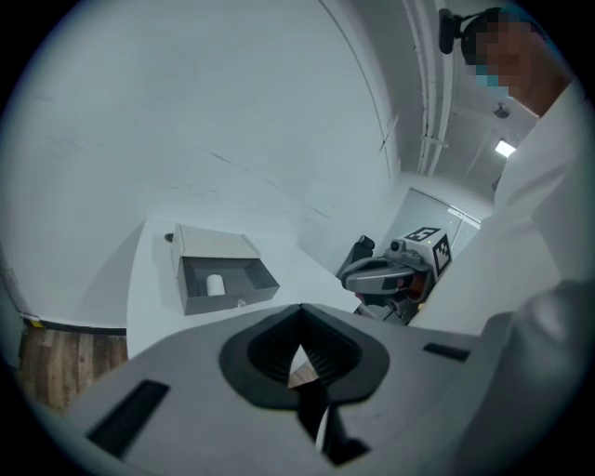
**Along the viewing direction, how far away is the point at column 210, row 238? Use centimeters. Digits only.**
35

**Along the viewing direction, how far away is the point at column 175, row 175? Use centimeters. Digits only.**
36

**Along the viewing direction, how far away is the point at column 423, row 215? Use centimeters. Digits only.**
175

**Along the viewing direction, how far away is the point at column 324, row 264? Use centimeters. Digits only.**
155

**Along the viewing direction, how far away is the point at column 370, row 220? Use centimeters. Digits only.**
192

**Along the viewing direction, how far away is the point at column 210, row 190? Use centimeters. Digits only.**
47

